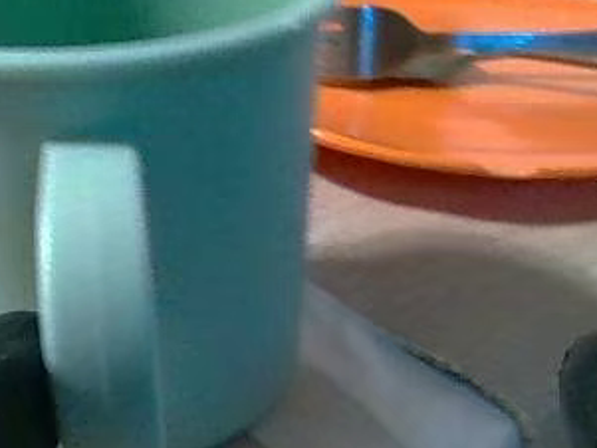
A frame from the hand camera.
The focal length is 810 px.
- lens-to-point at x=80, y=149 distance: 0.09 metres
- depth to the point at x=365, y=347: 0.17 metres
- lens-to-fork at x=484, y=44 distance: 0.29 metres
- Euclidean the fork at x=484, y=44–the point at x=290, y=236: 0.18 metres
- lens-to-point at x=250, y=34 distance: 0.11 metres
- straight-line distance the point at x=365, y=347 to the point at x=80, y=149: 0.09 metres
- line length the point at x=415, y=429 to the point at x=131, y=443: 0.07 metres
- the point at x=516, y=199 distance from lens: 0.22 metres
